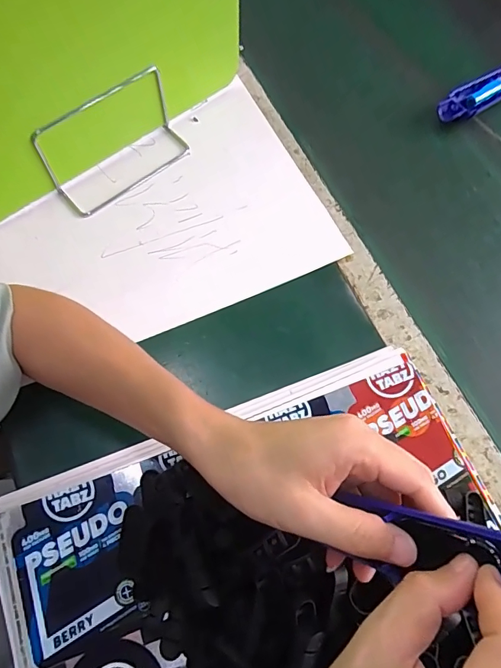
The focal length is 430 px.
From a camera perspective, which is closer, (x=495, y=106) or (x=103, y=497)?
(x=103, y=497)

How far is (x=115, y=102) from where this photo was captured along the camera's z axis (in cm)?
49.7

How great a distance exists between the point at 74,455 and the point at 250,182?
330 mm

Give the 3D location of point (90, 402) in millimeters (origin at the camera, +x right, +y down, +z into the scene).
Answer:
(-123, 53, 328)

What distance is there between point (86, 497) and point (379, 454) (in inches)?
9.50

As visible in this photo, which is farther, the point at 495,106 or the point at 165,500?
the point at 495,106

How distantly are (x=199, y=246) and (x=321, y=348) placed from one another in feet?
0.54

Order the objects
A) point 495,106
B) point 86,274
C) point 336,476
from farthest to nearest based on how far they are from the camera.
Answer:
point 495,106 → point 86,274 → point 336,476

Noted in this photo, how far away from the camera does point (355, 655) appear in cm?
18.5

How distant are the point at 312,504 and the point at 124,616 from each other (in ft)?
0.64

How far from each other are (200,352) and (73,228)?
0.20 metres

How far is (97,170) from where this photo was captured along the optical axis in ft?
1.62

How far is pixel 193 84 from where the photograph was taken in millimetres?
590

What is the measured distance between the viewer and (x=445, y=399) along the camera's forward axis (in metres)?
0.40

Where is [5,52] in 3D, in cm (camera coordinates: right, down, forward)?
(-15.9, -18.2, 28.4)

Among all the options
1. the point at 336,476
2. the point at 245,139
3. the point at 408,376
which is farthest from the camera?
the point at 245,139

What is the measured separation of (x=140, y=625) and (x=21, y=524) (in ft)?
0.40

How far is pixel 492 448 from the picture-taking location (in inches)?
14.94

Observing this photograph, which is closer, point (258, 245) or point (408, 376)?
point (408, 376)

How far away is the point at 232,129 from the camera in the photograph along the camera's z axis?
0.50m

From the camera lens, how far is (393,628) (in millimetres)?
186

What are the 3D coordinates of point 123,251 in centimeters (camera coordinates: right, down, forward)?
(-13.3, -8.5, 45.3)

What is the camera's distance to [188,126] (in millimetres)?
525
